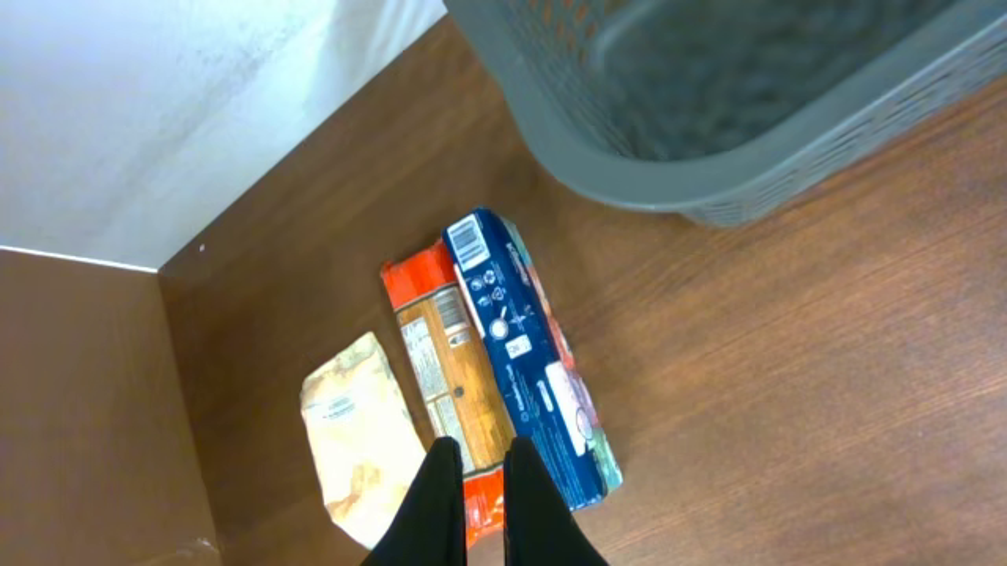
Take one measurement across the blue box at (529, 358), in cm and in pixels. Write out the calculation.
Actual size ≈ 26.2 cm
Opposite edges: (470, 215), (590, 504)
Size in pixels = sqrt((590 - 470)^2 + (504 - 215)^2) = 313 px
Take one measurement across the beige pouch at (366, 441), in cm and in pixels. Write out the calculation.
Actual size ≈ 11.5 cm
Opposite edges: (315, 462), (411, 424)
Size in pixels = sqrt((411 - 315)^2 + (462 - 424)^2) = 103 px
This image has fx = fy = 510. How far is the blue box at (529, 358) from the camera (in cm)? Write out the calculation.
Distance from the camera = focal length * actual size / size in pixels = 510 * 26.2 / 313 = 42.7 cm
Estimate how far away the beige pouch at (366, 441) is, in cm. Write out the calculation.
Distance from the camera = focal length * actual size / size in pixels = 510 * 11.5 / 103 = 56.9 cm
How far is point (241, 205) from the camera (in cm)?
73.5
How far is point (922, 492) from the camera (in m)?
0.359
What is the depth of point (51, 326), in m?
0.644
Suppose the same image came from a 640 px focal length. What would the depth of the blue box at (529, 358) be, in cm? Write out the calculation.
Distance from the camera = focal length * actual size / size in pixels = 640 * 26.2 / 313 = 53.6 cm
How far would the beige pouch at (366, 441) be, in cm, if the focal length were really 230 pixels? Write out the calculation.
Distance from the camera = focal length * actual size / size in pixels = 230 * 11.5 / 103 = 25.7 cm
